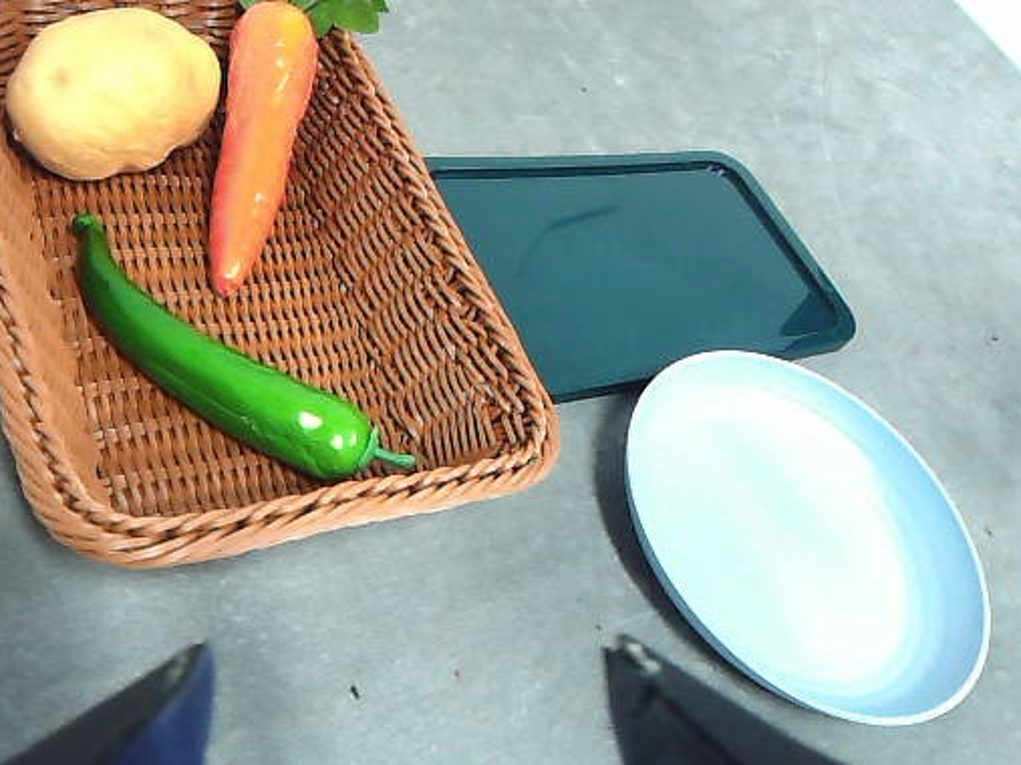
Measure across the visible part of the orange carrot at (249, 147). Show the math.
Actual size ≈ 3.1 cm
Opposite edges: (222, 144), (292, 152)
Size in the image = √((292 - 222)² + (152 - 144)²) = 70 px
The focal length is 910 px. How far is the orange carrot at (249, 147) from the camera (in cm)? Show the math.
Depth = focal length · actual size / size in the image = 910 · 3.1 / 70 = 40.3 cm
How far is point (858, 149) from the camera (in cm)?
67.4
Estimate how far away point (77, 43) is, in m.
0.373
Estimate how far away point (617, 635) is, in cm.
38.0
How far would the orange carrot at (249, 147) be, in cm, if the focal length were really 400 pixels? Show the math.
Depth = focal length · actual size / size in the image = 400 · 3.1 / 70 = 17.7 cm
